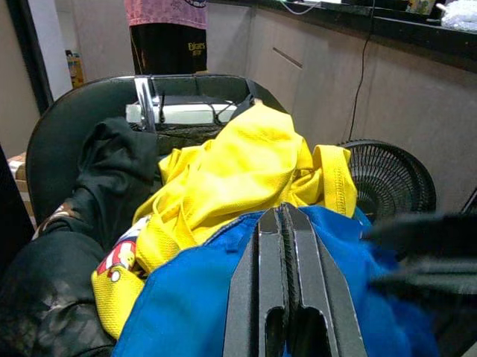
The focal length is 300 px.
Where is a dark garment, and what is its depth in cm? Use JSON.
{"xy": [48, 314], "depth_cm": 18.3}
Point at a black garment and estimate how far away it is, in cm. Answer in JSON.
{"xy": [153, 56], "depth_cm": 103.3}
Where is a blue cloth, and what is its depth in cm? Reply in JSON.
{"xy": [176, 320], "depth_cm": 14.5}
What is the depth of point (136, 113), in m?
0.372
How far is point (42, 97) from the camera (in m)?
0.845
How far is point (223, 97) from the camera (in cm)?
46.0
